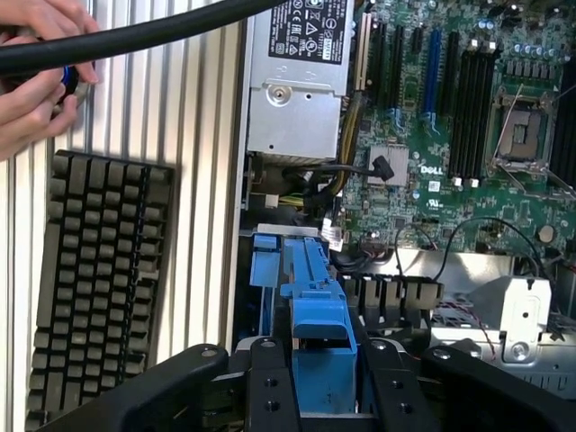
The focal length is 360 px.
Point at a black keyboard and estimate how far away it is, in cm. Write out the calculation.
Location: (109, 204)
Edges: (39, 289), (156, 301)
Span in the image = √((156 - 39)² + (301 - 289)²) = 118 px
Actual span ≈ 12.3 cm
Depth = focal length · actual span / span in the image = 360 · 12.3 / 118 = 37.5 cm
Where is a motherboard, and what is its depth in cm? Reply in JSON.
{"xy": [469, 117], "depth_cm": 40.3}
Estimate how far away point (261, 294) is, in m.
0.302
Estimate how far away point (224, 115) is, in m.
0.405
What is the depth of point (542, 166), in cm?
41.5
